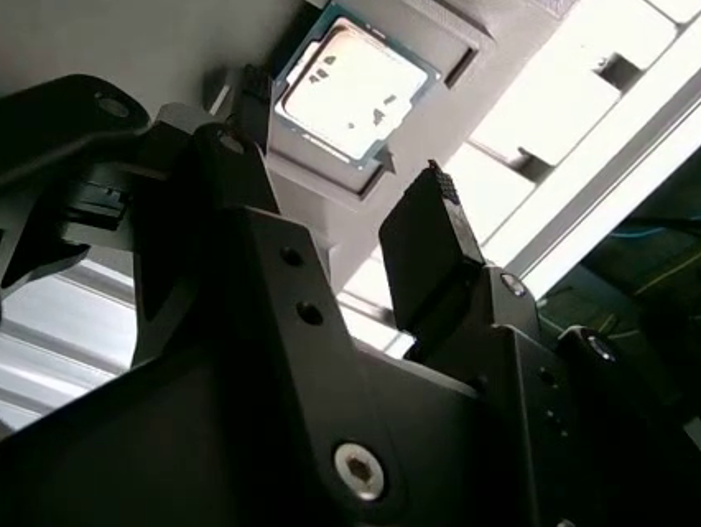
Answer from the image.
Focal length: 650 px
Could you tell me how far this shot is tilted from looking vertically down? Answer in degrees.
42
